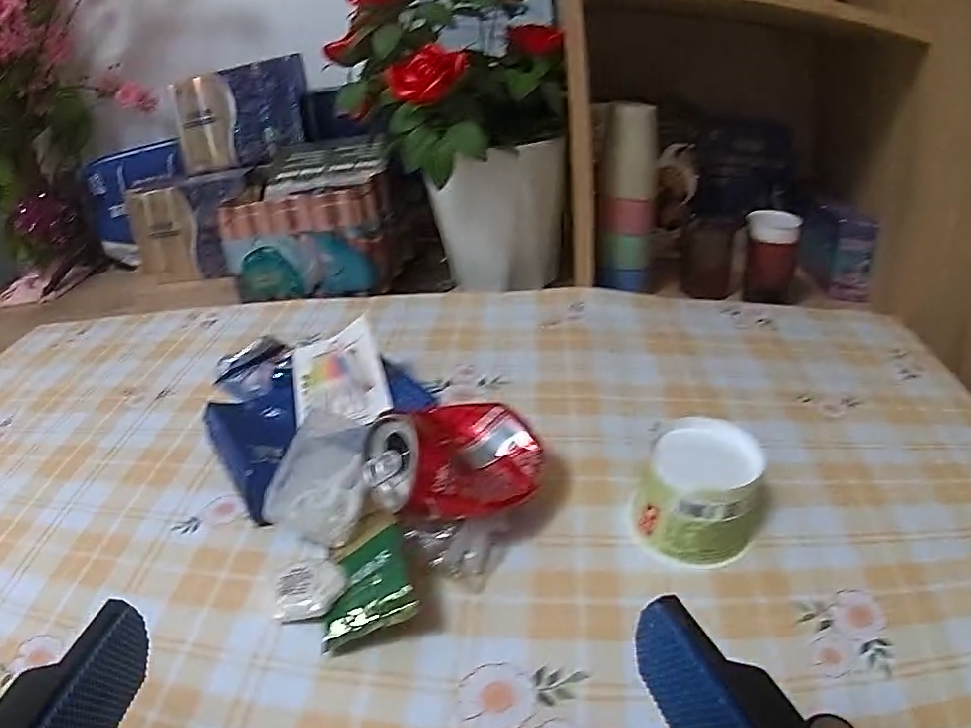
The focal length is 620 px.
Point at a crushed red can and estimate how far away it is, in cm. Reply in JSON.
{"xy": [451, 459], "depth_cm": 32.3}
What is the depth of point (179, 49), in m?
0.906
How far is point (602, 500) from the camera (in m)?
0.375
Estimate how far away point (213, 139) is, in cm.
83.2
